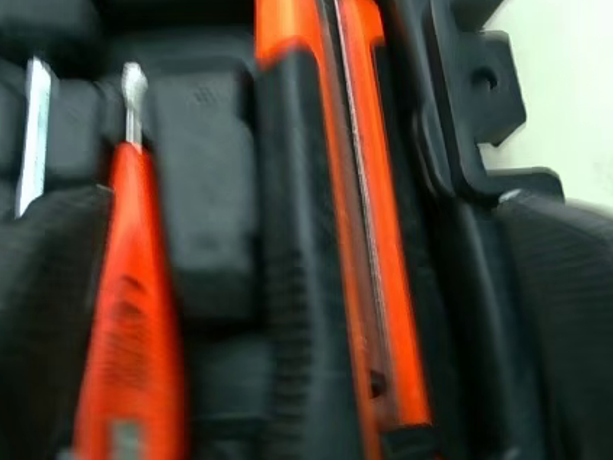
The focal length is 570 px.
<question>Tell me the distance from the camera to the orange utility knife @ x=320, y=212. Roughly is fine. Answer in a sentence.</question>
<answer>From where the picture was taken, the orange utility knife @ x=320, y=212 is about 10 cm away.</answer>
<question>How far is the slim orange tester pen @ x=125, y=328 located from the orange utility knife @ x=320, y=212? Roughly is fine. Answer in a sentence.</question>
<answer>distance from the slim orange tester pen @ x=125, y=328 to the orange utility knife @ x=320, y=212 is roughly 4 cm</answer>
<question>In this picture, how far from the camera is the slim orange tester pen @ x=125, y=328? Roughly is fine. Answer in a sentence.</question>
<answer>Along the camera's viewing axis, the slim orange tester pen @ x=125, y=328 is 11 cm out.</answer>
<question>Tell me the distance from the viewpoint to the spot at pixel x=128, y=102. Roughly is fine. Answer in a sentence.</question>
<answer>The z-distance from the camera to the spot at pixel x=128, y=102 is 12 cm.</answer>
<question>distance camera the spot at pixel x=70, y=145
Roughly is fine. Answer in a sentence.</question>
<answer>From the viewpoint of this photo, the spot at pixel x=70, y=145 is 11 cm away.</answer>
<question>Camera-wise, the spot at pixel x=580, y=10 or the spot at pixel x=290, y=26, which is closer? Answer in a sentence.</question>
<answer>Checking the spot at pixel x=580, y=10 against the spot at pixel x=290, y=26, the one with less depth is the spot at pixel x=290, y=26.</answer>
